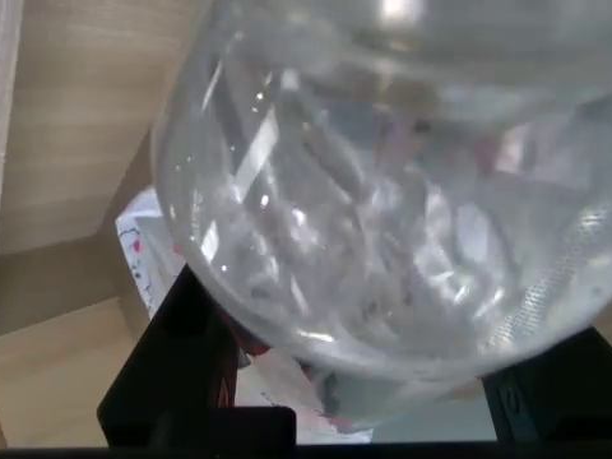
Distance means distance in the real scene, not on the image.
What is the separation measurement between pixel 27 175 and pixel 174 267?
27.7cm

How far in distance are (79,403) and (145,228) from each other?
47.2 centimetres

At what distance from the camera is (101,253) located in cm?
85.6

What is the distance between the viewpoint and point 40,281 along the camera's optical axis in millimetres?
769

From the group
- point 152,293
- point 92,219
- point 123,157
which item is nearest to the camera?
point 152,293

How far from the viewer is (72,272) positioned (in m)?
0.81

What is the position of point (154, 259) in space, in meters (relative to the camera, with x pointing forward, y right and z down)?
(0.474, -0.172, 0.034)

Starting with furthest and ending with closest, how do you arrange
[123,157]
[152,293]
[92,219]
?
[92,219] > [123,157] > [152,293]

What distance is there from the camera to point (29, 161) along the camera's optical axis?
1.818 ft

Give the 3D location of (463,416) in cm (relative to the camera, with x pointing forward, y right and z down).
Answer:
(32.6, 12.5, 14.8)

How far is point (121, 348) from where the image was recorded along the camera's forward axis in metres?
0.82

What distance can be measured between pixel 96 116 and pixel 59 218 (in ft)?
0.94

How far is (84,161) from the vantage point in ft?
2.01

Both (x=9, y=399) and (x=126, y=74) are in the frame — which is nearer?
(x=126, y=74)

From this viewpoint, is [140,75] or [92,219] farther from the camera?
[92,219]

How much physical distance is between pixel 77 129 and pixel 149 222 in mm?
182

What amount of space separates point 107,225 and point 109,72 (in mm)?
439

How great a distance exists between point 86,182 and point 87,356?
0.34m

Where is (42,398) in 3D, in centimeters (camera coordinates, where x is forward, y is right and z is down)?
(71.9, -45.7, 29.3)

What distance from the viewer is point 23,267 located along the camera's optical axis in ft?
2.50

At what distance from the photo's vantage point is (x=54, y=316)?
2.501 feet

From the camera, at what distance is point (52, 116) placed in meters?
0.50

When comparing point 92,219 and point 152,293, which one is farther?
point 92,219
